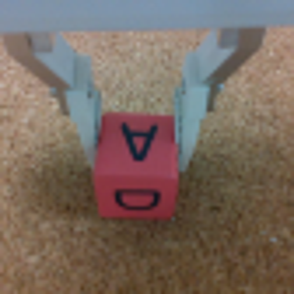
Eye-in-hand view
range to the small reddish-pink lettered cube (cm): 15.6
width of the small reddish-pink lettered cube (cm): 3.5
